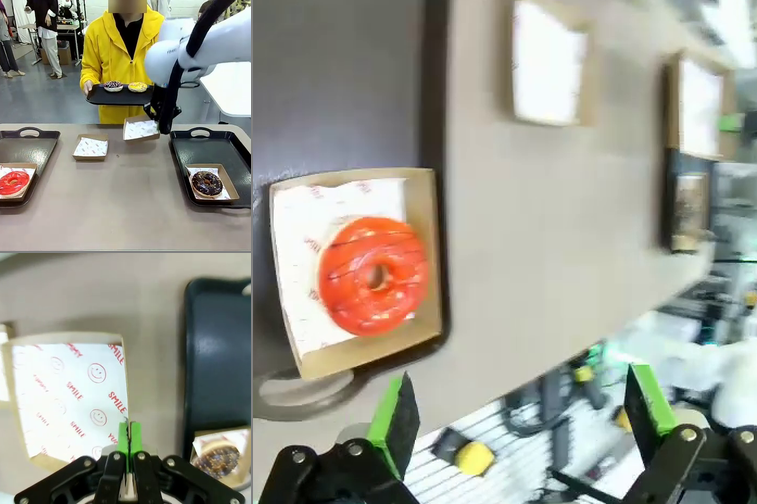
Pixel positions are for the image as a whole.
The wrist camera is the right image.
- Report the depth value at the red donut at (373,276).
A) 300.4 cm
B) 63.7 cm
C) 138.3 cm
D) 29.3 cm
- D
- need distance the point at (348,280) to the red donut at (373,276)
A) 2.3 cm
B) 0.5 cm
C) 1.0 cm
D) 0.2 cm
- A
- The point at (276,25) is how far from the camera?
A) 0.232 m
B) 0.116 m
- A
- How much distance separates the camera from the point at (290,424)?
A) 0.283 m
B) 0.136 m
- A
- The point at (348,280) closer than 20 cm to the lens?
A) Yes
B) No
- B
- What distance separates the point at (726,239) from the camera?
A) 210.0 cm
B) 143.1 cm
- A
